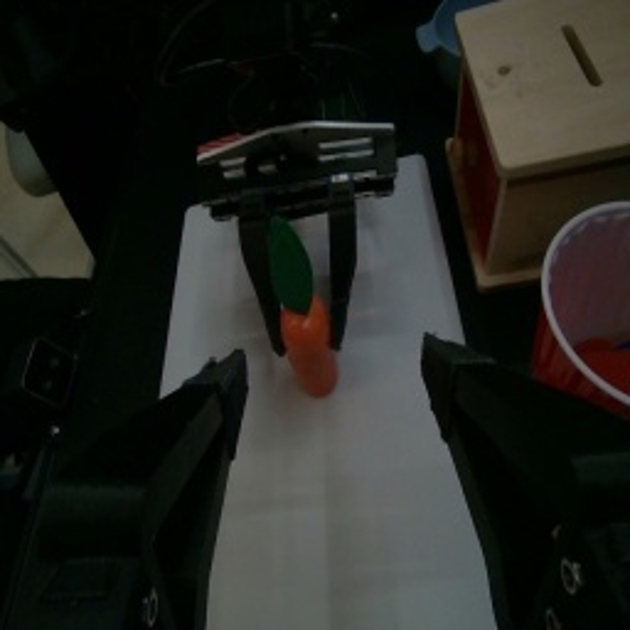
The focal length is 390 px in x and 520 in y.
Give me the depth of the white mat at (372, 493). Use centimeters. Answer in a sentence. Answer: Looking through the camera, the white mat at (372, 493) is about 27.2 cm away.
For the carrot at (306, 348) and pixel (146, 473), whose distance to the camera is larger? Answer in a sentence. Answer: Looking at the carrot at (306, 348) and pixel (146, 473), the one further back is the carrot at (306, 348).
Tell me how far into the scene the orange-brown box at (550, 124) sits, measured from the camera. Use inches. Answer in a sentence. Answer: Relative to the camera, the orange-brown box at (550, 124) sits at a depth of 10.2 in.
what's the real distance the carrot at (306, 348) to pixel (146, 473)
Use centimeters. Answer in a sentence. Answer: The segment joining the carrot at (306, 348) and pixel (146, 473) has a length of 20.4 cm.
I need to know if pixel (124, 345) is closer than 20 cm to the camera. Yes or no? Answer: No.
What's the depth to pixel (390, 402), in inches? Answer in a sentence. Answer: The distance from the camera to pixel (390, 402) is 11.8 in.
